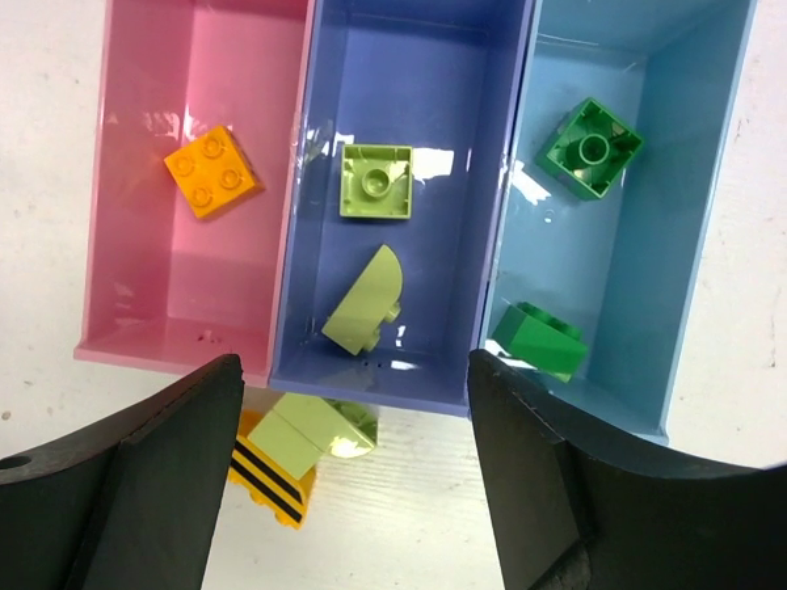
What sign is the pink container at pixel [205, 54]'s horizontal offset from centre if leftward counts as positive, positive or negative?

positive

Suppose the arm on whichever side of the frame is closer handles the pink container at pixel [205, 54]. Is that the right-side arm?

no

